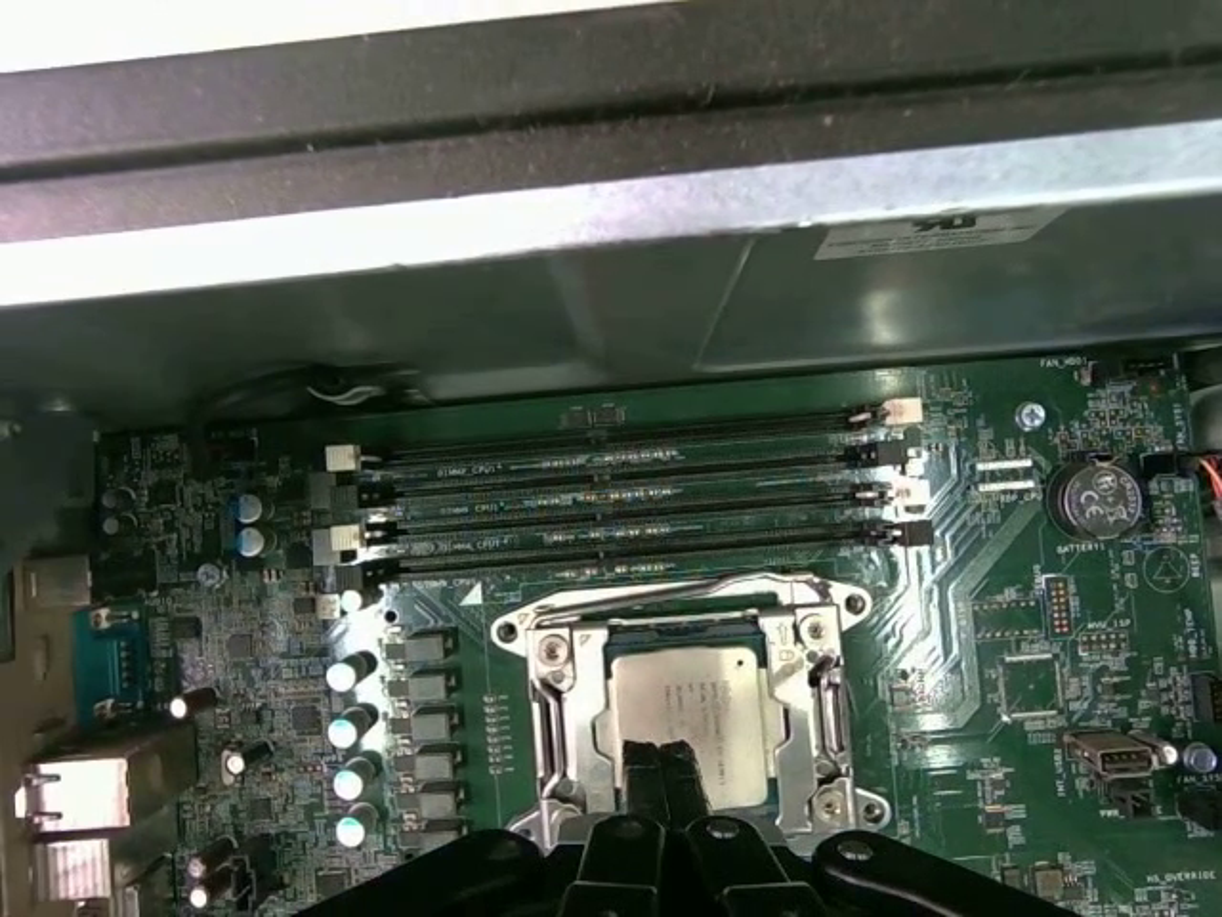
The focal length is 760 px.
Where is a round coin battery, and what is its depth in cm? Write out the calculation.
Pixel: (1093, 501)
Endpoints: (1061, 466), (1127, 532)
Apparent size = sqrt((1127 - 1061)^2 + (532 - 466)^2) = 93 px
Physical size: about 2.3 cm
Depth = focal length * physical size / apparent size = 760 * 2.3 / 93 = 18.8 cm
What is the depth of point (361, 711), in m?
0.206
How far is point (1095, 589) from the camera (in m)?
0.202
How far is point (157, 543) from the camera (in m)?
0.211
